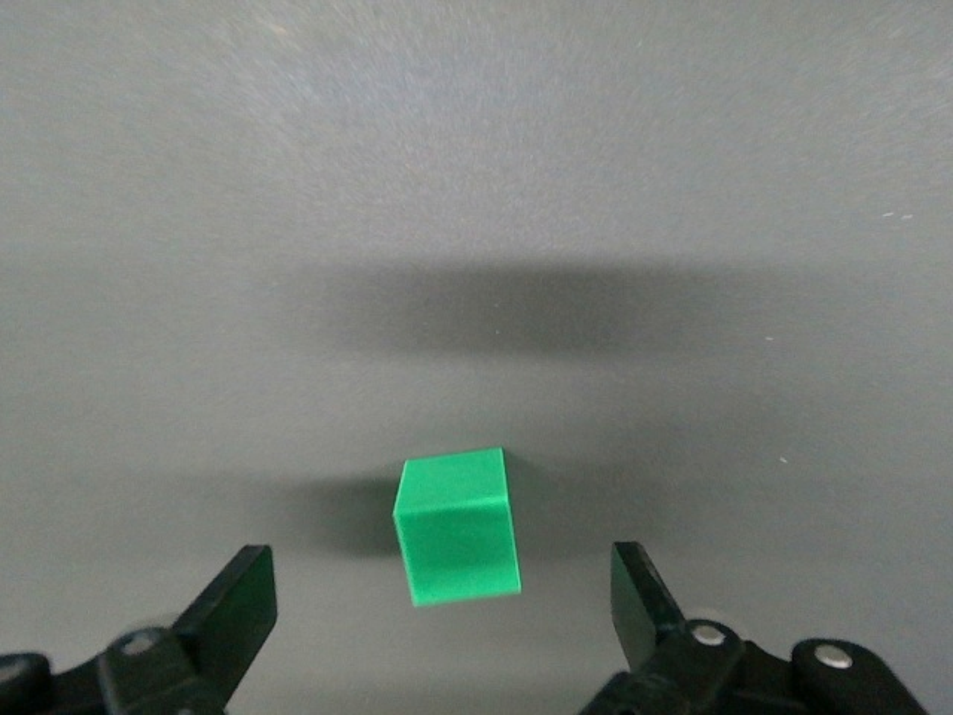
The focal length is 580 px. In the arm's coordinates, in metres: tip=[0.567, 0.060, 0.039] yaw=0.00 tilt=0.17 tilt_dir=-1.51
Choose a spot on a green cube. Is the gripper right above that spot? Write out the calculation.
Green cube: at (451, 510)
Going straight down, the gripper lands at: (447, 555)
Offset right in the image: about 0.002 m
Offset up in the image: about 0.015 m
Image right, in the arm's axes = (cos(yaw), sin(yaw)) = (cos(0.00), sin(0.00)) = (1.000, 0.000)
Image up, in the arm's axes = (-sin(yaw), cos(yaw)) = (0.000, 1.000)
Move = offset right * image right + offset up * image up = 0.002 * (1.000, 0.000) + 0.015 * (0.000, 1.000) = (0.002, 0.015) m
New position = tip + move = (0.567, 0.060) + (0.002, 0.015) = (0.569, 0.075) m
Distance to move = sqrt(0.002^2 + 0.015^2) = 0.015 m
Lined up (within 0.02 m)? 0.015 < 0.02, so yes
